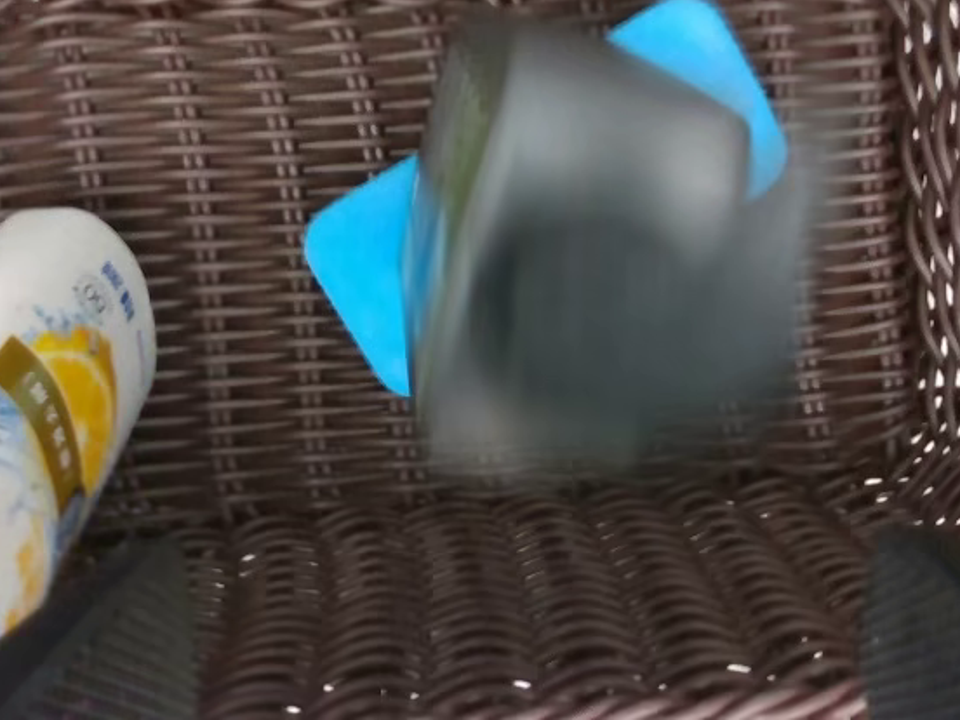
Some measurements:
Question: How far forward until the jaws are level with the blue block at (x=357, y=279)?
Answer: 14.5cm

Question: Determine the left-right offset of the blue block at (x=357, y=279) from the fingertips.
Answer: 3.8cm to the left

